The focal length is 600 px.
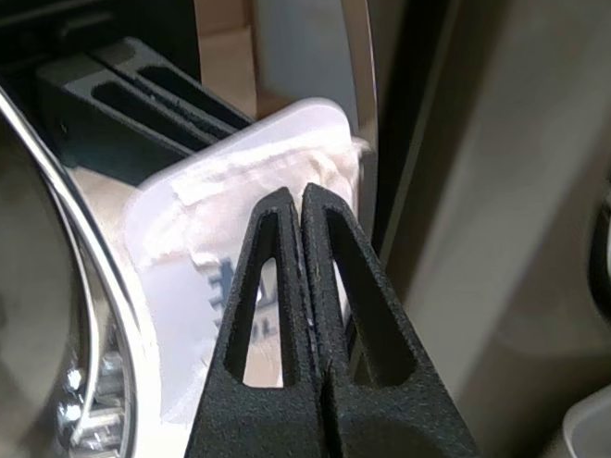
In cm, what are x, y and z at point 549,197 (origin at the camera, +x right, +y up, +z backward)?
(13.7, 1.8, -35.6)

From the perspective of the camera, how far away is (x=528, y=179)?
1.134ft

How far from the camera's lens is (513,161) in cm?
33.6

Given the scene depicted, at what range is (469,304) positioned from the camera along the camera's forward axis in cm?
40.8

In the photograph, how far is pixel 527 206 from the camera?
35.9 centimetres

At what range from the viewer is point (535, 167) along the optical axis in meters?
0.340

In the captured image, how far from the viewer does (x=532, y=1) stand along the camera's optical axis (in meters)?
0.269

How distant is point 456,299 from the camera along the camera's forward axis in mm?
404

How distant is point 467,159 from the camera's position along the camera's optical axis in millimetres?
330

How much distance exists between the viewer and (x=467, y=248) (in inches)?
14.77
